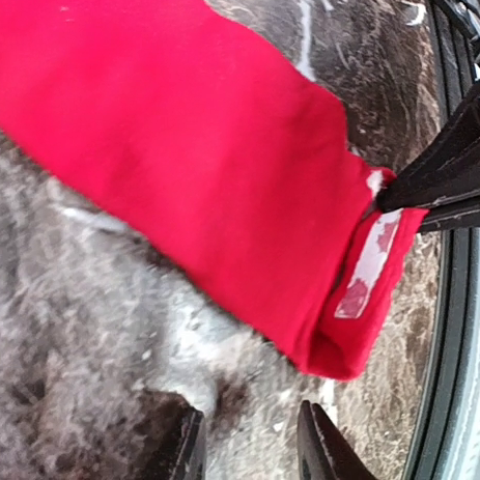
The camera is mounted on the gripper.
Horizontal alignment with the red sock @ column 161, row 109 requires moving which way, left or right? Left.
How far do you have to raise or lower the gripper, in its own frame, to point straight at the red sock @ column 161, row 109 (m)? Up by 0.078 metres.
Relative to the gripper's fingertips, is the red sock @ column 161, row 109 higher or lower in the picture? Higher.
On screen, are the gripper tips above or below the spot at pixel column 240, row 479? Above.
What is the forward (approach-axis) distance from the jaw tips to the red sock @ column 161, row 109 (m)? Approx. 0.036 metres.
